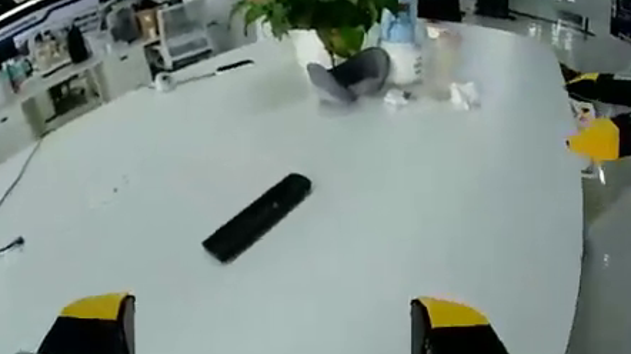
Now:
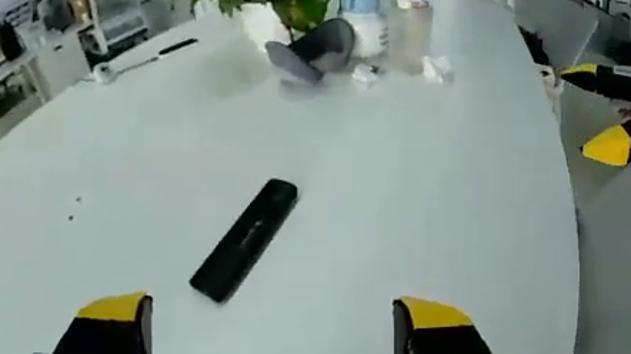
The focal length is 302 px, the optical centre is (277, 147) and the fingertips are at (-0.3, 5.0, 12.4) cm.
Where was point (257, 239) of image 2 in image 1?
[268, 218]
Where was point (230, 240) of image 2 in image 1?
[245, 215]
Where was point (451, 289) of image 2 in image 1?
[459, 288]
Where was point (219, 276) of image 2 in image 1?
[227, 241]
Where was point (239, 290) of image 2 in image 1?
[243, 256]
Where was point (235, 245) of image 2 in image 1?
[248, 219]
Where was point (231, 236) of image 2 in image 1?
[247, 212]
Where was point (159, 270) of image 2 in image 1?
[177, 243]
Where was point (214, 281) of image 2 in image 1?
[223, 245]
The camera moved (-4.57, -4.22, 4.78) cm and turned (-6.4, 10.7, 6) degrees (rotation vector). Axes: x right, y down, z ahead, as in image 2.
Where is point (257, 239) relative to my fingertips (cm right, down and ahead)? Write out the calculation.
In image 1: (268, 218)
Lens distortion: small
Without the rotation = (268, 218) rotated by (6.4, -10.7, -6) degrees = (217, 188)
Parallax in y = 188 − 239 = -51 px
Pixels from centre = 188 − 147 = 41 px
Depth = (focal length × move down − pixels from centre × move ahead) ÷ parallax = (302 × (-4.22) − 41 × 4.78) ÷ (-51) = (-1274.44 − 195.98) ÷ (-51) = -1470.42 ÷ (-51) = 28.8 cm
Right of the camera ≈ -2.0 cm
Down from the camera ≈ 9.0 cm
From the fingertips = (right, down, depth) − fingertips = (-2.0, 9.0, 28.8) − (-0.3, 5.0, 12.4) = (-1.7, 4.0, 16.4) cm
Would the fingertips close on that exact spot? no
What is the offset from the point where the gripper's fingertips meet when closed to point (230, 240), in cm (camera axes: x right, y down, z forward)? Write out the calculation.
In image 1: (245, 215)
Lens distortion: small
Without the rotation = (245, 215) rotated by (6.4, -10.7, -6) degrees = (193, 188)
Parallax in y = 188 − 240 = -52 px
Pixels from centre = 188 − 147 = 41 px
Depth = (focal length × move down − pixels from centre × move ahead) ÷ parallax = (302 × (-4.22) − 41 × 4.78) ÷ (-52) = (-1274.44 − 195.98) ÷ (-52) = -1470.42 ÷ (-52) = 28.3 cm
Right of the camera ≈ -4.6 cm
Down from the camera ≈ 9.0 cm
From the fingertips = (right, down, depth) − fingertips = (-4.6, 9.0, 28.3) − (-0.3, 5.0, 12.4) = (-4.3, 4.0, 15.9) cm
Would the fingertips close on that exact spot? no
